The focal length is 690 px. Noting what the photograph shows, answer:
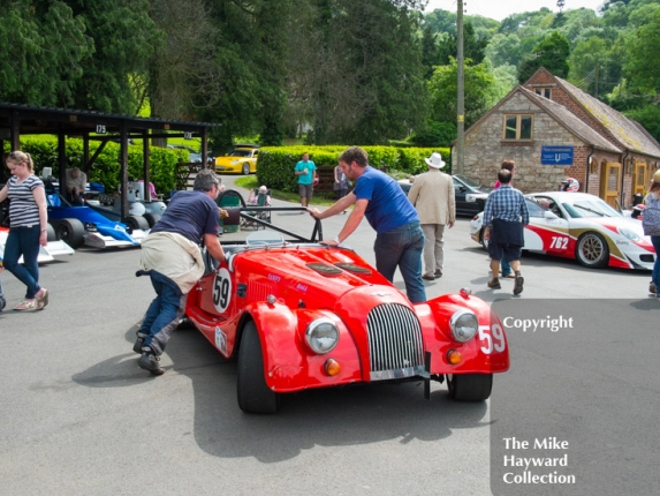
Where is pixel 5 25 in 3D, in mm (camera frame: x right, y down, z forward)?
(-8811, -6016, 18116)

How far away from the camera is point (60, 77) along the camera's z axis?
70.2ft

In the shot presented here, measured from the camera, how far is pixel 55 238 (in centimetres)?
1306

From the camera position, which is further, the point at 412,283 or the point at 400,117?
the point at 400,117

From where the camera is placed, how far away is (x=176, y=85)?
32.3 m

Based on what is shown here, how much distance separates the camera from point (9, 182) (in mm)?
7563

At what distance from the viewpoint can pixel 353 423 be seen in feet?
15.2

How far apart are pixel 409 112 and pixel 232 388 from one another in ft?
141

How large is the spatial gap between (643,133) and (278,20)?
3105cm

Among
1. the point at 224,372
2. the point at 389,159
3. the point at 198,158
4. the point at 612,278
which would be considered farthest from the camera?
the point at 198,158

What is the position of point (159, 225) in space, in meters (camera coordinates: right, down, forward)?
(-1.49, -0.20, 5.95)

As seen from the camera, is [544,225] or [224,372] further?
[544,225]

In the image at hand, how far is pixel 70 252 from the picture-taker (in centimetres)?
1228

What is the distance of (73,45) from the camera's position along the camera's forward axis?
69.6ft

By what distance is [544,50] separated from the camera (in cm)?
7472

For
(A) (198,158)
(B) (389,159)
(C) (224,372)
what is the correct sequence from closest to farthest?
(C) (224,372)
(B) (389,159)
(A) (198,158)

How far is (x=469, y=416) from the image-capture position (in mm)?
4817

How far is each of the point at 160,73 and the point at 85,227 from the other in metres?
19.3

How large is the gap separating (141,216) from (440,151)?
1078 inches

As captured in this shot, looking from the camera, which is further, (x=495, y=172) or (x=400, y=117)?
(x=400, y=117)

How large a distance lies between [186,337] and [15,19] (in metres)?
15.3

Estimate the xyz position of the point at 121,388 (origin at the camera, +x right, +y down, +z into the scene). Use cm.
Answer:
(-163, 109, 531)

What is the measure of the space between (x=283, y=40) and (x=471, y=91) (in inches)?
1072
